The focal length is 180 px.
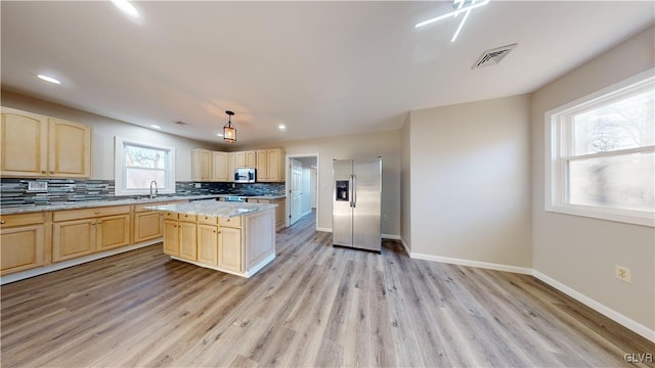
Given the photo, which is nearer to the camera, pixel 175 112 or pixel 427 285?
pixel 427 285

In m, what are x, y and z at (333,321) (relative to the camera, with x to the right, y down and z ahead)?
(0.05, 1.27, 1.70)

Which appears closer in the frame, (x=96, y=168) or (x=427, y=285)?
(x=427, y=285)

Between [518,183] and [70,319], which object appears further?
[518,183]

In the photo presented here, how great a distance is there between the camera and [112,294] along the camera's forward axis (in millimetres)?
2031

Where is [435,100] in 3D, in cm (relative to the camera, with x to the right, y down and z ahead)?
(158, -122, 271)

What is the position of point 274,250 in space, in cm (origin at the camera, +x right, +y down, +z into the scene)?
(-88, 111, 307)

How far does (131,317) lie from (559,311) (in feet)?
13.5

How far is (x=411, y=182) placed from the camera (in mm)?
3078

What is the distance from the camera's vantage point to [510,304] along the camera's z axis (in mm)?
1951

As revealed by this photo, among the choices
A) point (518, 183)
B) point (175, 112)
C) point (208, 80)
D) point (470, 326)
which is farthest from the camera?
point (175, 112)

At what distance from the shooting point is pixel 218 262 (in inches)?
101

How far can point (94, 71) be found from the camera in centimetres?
201

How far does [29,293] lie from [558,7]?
18.1 feet

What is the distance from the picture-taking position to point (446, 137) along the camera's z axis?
9.43 feet

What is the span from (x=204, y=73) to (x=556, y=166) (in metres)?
4.25

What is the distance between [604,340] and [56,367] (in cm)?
407

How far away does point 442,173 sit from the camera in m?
2.91

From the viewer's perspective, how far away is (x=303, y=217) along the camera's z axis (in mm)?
6453

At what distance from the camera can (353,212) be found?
11.6 feet

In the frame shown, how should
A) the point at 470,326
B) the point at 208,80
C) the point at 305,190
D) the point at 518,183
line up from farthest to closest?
the point at 305,190 → the point at 518,183 → the point at 208,80 → the point at 470,326

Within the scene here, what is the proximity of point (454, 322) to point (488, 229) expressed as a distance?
168 centimetres

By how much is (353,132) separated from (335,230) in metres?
2.30
